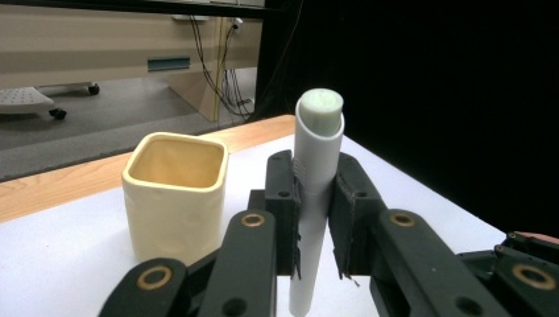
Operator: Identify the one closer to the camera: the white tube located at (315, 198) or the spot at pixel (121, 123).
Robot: The white tube located at (315, 198)
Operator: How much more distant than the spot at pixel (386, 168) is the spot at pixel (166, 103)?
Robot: 1324 millimeters
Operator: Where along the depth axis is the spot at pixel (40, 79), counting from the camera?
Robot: 1094 millimeters
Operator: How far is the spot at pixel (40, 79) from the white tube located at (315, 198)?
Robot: 1406 millimeters
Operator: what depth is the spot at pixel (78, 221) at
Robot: 310 millimeters
